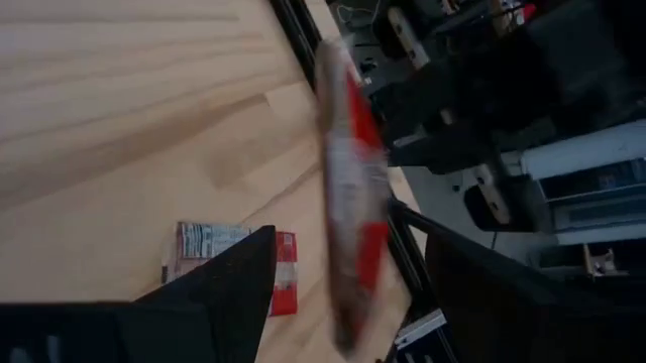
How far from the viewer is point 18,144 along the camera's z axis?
0.828ft

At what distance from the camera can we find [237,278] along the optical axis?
0.225 ft

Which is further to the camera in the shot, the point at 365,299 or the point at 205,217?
the point at 205,217

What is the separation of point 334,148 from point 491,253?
0.061 metres

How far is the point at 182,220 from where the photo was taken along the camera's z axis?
33.9cm

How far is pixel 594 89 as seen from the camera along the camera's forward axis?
0.543ft

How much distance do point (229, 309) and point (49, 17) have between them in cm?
36.3

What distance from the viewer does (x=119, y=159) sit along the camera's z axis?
12.02 inches

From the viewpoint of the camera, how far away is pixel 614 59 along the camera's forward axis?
0.158 metres

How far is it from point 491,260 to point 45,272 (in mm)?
309

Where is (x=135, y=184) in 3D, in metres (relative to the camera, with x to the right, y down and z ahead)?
(-0.183, -0.001, 0.312)

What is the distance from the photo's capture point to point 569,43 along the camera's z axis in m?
0.164

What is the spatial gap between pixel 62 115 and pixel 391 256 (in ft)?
1.779

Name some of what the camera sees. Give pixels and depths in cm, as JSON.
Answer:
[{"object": "bag", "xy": [348, 203], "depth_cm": 11.8}]

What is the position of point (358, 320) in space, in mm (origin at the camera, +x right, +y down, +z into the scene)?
(12, 48, 115)

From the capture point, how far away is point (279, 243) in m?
0.421

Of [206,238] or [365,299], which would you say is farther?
[206,238]

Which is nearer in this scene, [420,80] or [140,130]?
[420,80]
